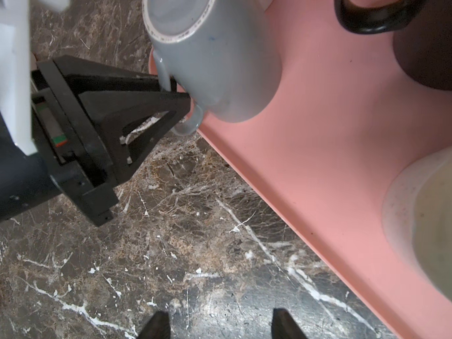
To be level with the mug, the gripper must still advance 9.7 cm.
To bring the jaws onto the mug vertically in the wrist view, the gripper should travel 9.7 cm up.
